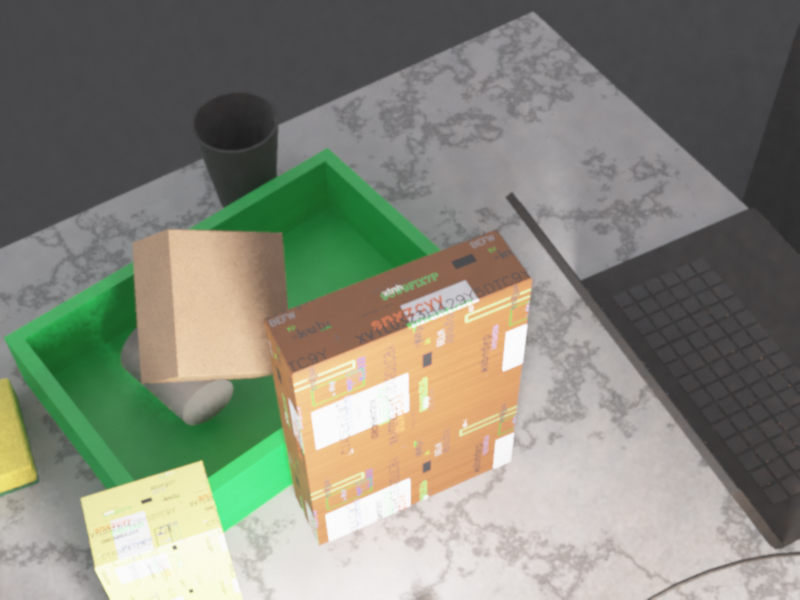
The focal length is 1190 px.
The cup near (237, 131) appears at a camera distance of 128.8 centimetres.
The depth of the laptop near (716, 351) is 116.5 centimetres.
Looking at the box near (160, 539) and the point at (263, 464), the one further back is the point at (263, 464).
